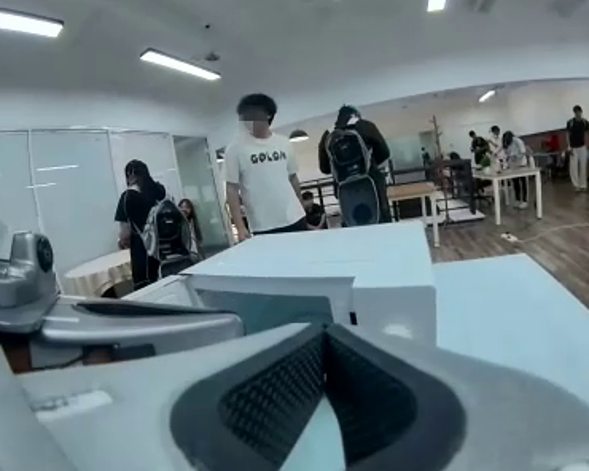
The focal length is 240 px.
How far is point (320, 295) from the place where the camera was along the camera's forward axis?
0.334 m

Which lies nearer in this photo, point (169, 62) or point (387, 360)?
point (387, 360)

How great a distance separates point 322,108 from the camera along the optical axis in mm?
3644

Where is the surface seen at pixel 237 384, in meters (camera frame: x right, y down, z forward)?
(-0.017, 0.042, 0.064)

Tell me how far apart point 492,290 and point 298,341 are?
73.7 cm

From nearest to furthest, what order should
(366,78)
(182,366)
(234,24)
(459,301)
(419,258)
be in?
1. (182,366)
2. (419,258)
3. (459,301)
4. (234,24)
5. (366,78)

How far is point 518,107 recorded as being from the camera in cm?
308.7

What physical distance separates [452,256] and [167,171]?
4.263 meters

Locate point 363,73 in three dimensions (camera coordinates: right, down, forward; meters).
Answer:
(1.059, -2.576, 3.196)

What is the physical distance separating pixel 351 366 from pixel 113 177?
3.848 metres

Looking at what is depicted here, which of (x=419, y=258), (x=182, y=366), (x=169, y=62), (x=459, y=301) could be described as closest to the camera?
(x=182, y=366)

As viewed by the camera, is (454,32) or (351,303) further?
(454,32)

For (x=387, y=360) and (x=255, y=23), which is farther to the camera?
(x=255, y=23)

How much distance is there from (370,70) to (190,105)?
10.907ft

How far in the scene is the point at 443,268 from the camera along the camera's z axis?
2.556 ft

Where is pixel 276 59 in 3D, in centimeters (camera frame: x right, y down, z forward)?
(-40.3, -305.0, 355.7)

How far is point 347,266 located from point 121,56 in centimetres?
441.1

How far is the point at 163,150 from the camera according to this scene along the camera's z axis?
3.603 m

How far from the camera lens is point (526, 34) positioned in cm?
193.1

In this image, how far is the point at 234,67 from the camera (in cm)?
383.5

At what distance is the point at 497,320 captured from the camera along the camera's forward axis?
442 mm

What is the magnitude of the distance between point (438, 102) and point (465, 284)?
184.35 inches

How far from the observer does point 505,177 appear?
268.0 cm
